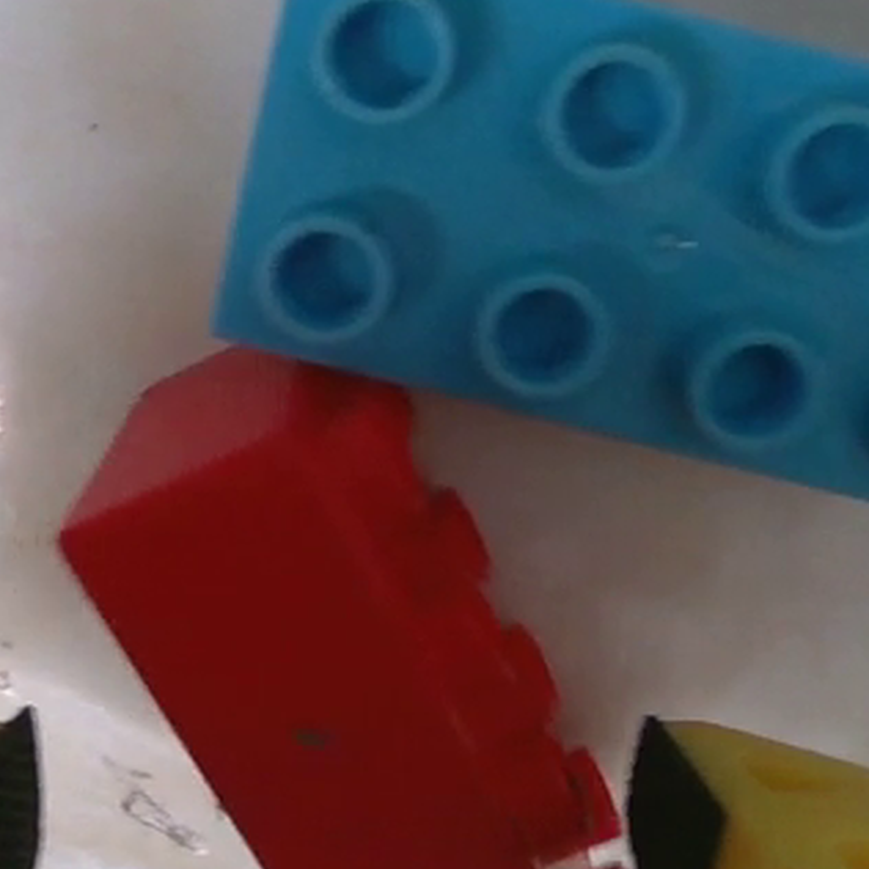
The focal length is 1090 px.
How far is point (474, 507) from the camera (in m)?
0.108
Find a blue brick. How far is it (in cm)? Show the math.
Position in the image: (589, 210)
Opposite edges: (627, 438), (732, 28)
Size in the image = sqrt((732 - 627)**2 + (438 - 28)**2) = 423 px
Actual size ~ 3.1 cm
Depth = focal length * actual size / size in the image = 1090 * 3.1 / 423 = 8.0 cm
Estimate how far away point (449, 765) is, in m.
0.084
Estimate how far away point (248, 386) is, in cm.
8.8
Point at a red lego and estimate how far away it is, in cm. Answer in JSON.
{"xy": [279, 573], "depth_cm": 7.9}
